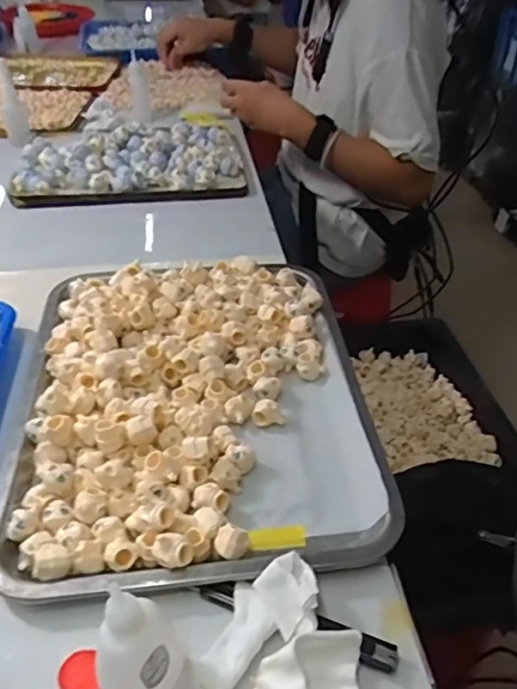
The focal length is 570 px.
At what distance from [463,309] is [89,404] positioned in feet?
5.621

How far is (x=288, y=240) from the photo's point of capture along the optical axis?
1105 millimetres

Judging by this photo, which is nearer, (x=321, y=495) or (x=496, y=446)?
(x=321, y=495)

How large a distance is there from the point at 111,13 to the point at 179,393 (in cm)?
166.3

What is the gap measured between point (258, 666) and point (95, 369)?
0.243m

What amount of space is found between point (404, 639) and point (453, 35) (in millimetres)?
2055

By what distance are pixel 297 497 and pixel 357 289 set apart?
833 millimetres

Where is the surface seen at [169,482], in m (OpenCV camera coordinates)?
(-0.058, 0.093, 0.367)

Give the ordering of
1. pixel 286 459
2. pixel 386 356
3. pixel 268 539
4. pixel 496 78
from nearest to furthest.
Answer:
1. pixel 268 539
2. pixel 286 459
3. pixel 386 356
4. pixel 496 78

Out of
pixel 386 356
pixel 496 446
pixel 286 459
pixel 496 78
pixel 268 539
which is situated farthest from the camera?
pixel 496 78

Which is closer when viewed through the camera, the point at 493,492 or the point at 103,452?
the point at 103,452

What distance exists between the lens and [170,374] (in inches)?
18.07

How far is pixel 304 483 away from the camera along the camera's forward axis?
391 millimetres

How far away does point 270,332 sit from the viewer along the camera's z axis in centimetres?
50.1

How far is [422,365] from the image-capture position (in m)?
0.830

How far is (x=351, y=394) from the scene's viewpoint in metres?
0.439

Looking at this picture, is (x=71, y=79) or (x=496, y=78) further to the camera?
(x=496, y=78)

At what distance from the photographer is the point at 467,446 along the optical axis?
684 millimetres

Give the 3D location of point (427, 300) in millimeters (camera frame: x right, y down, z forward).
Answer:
(345, -83, 1164)

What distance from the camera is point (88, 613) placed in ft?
1.027

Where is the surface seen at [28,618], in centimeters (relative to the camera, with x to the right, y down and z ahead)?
(-13.3, 16.0, 31.4)

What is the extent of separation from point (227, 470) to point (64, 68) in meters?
1.064

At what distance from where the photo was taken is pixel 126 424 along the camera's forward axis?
1.275 ft
